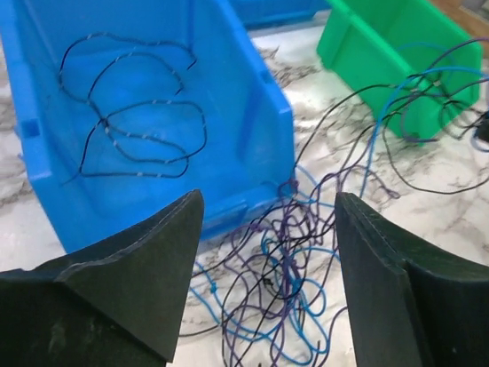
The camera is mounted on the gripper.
So in this frame, is the blue bin seen at (x=196, y=98) off to the left or the right of the gripper?
A. left
B. right
A. left

is the blue bin seen at (x=196, y=98) down or up from the green bin seen at (x=382, y=25) in the photo? pick one
A. up
B. down
B. down

Toward the green bin seen at (x=382, y=25): must the blue bin seen at (x=196, y=98) shift left or right in the frame?
A. left
B. right
B. right

